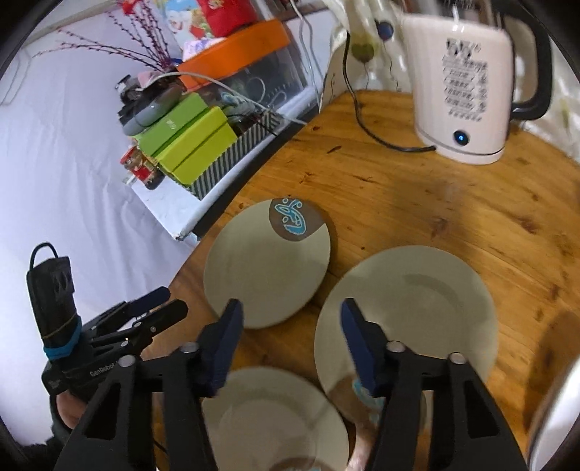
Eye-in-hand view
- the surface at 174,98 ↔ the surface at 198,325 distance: 427mm
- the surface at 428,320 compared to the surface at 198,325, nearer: The surface at 428,320
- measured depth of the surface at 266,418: 154mm
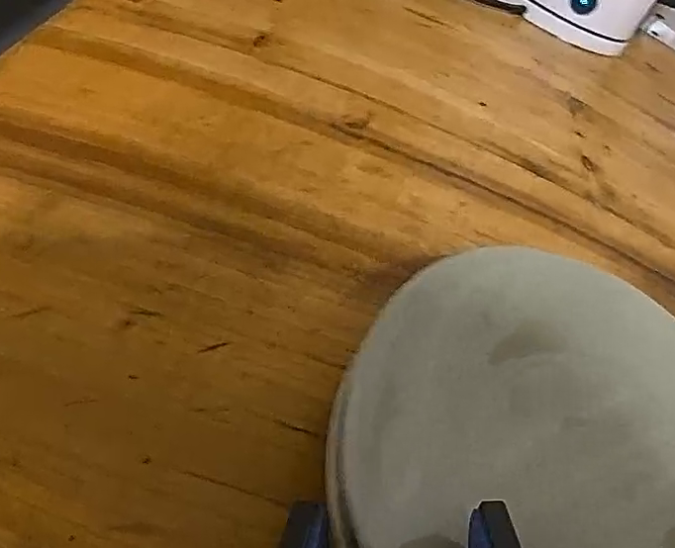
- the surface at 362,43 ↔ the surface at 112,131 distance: 149mm
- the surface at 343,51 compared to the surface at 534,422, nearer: The surface at 534,422
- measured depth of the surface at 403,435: 134mm
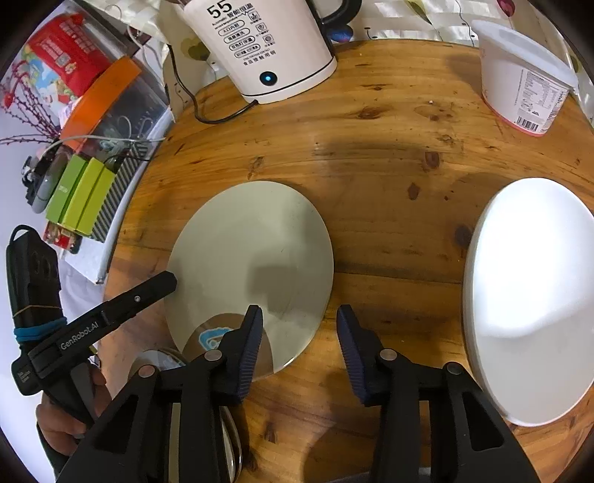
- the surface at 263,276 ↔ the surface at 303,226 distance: 44mm
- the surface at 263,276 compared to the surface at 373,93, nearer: The surface at 263,276
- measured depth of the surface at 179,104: 356mm
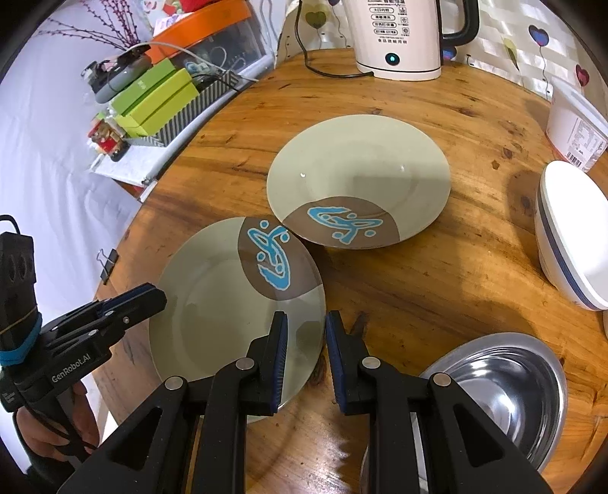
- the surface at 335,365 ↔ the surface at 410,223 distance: 104mm
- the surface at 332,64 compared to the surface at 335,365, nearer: The surface at 335,365
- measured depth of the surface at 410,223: 141mm
